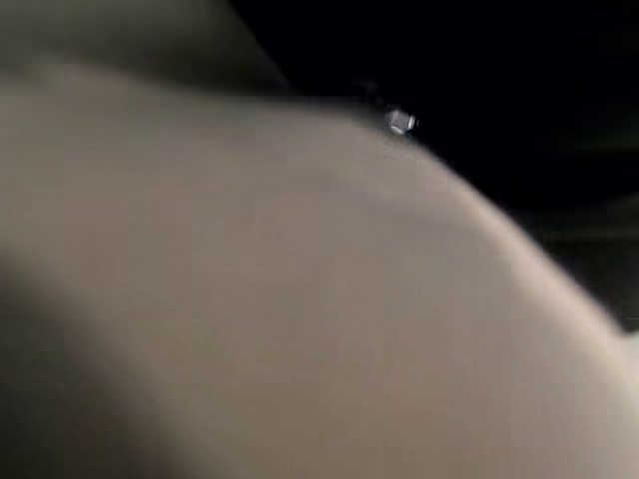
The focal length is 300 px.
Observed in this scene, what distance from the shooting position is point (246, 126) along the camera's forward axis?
0.219 feet

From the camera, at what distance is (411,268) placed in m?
0.062

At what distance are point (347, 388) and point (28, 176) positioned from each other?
65 mm

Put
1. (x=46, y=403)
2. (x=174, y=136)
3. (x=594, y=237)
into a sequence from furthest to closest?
(x=594, y=237), (x=174, y=136), (x=46, y=403)

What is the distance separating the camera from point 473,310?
0.197 ft

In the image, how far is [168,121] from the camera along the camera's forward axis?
0.205 feet

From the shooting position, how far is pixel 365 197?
6.7cm

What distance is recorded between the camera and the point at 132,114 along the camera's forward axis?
6.1 cm

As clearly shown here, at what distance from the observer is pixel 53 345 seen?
0.043 meters

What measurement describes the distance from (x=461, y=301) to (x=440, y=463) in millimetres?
28

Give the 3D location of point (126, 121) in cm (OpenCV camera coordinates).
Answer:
(-4.0, -2.5, 6.0)

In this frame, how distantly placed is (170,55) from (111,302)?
0.054 metres

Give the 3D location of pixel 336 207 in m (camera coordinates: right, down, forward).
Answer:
(0.002, -0.009, 0.064)

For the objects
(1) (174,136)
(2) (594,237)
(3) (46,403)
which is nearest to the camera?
(3) (46,403)

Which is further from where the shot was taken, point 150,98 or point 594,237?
point 594,237

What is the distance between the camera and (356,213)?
64mm

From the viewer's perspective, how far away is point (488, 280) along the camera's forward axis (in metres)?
0.064

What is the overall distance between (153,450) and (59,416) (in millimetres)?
13

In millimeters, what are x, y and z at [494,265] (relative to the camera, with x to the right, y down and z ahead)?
(36, 4, 66)

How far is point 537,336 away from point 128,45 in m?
0.105

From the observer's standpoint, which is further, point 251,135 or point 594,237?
point 594,237

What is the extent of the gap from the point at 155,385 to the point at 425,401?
0.042 metres
